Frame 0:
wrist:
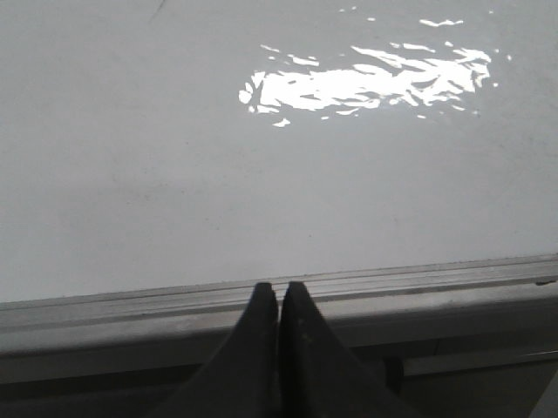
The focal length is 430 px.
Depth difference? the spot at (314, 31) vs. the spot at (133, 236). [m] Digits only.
0.029
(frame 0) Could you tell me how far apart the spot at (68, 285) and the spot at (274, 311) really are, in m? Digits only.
0.107
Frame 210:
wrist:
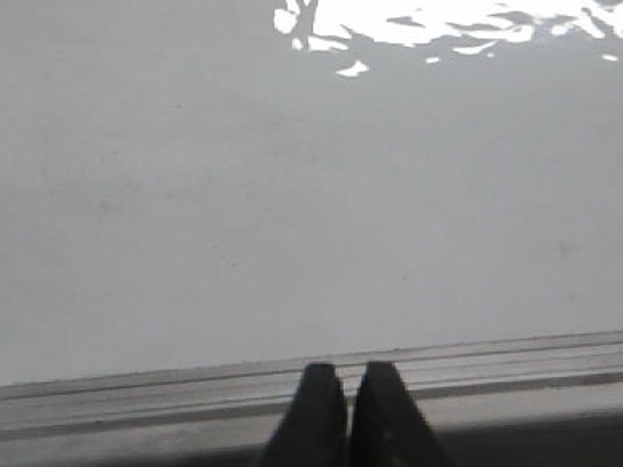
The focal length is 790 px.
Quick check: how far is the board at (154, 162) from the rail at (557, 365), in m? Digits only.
0.099
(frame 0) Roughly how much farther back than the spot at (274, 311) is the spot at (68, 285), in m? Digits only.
0.071
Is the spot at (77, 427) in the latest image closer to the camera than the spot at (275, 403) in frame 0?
no
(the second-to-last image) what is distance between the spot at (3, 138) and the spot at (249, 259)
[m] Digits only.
0.112
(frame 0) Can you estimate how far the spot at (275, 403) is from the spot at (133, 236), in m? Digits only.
0.123
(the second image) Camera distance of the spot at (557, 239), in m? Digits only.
0.177
